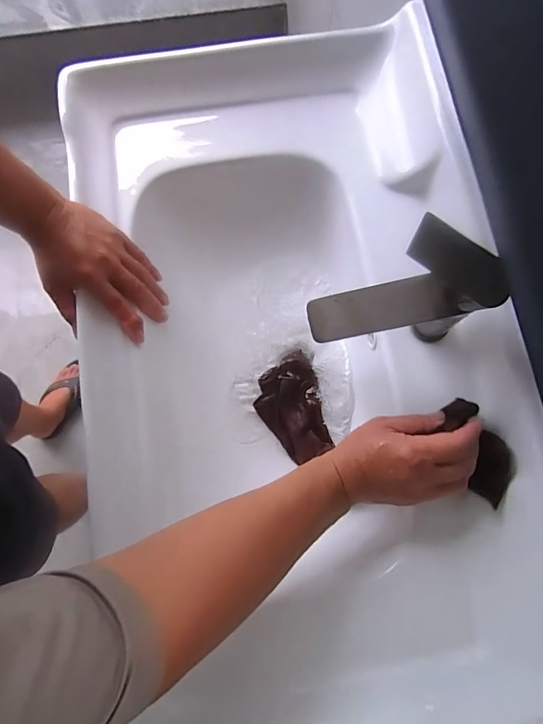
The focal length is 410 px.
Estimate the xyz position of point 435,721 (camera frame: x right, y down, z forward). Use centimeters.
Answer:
(15.3, 33.6, 38.0)

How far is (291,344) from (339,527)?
0.259m

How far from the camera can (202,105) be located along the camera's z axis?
1.859 feet

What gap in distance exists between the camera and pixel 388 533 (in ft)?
1.540

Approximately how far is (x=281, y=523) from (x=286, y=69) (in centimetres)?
57.1

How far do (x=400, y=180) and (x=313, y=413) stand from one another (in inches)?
13.11

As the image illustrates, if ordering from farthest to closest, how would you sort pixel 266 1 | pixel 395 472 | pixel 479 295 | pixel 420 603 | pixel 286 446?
pixel 266 1
pixel 286 446
pixel 420 603
pixel 395 472
pixel 479 295

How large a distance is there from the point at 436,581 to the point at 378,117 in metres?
0.578

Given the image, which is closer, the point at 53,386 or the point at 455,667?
the point at 455,667

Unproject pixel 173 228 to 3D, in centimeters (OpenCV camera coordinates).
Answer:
(-14.7, -20.0, 60.9)

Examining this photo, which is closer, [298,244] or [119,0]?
[298,244]

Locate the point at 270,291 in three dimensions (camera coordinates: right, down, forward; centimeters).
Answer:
(-0.1, -10.7, 61.7)

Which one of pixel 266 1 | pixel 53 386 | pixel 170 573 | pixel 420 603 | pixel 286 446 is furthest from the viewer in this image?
pixel 266 1

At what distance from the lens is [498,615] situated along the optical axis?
1.412 ft

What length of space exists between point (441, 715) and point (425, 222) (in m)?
0.453

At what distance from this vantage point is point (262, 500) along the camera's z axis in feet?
1.206

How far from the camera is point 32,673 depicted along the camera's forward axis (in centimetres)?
19.5

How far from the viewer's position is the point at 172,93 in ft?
1.821

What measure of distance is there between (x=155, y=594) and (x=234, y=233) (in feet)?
1.594

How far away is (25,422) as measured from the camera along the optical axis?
1082mm

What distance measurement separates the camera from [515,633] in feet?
1.363

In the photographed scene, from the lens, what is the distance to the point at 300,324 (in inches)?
24.06

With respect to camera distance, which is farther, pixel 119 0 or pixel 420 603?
pixel 119 0
